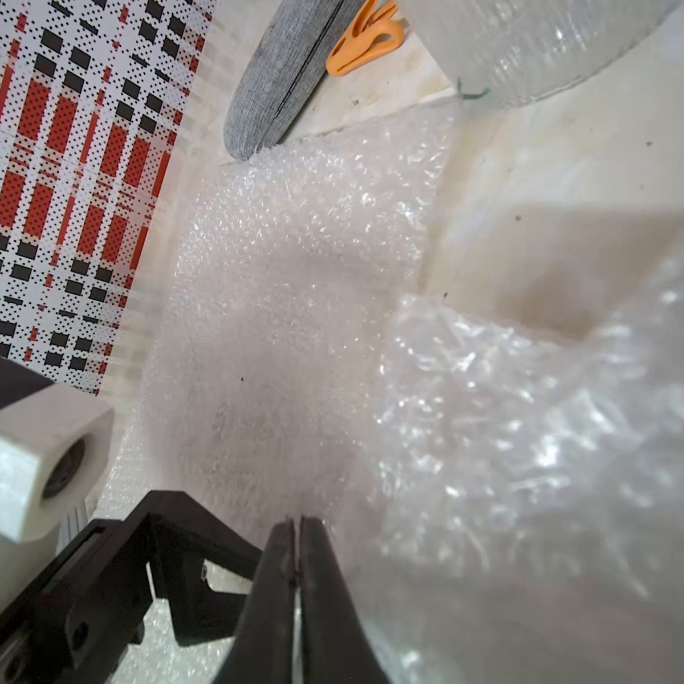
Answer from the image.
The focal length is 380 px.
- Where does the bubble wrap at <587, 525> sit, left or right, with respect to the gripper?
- From what I can see, right.
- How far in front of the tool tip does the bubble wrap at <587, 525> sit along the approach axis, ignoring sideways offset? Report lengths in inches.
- The bubble wrap at <587, 525>: 0.3 inches.
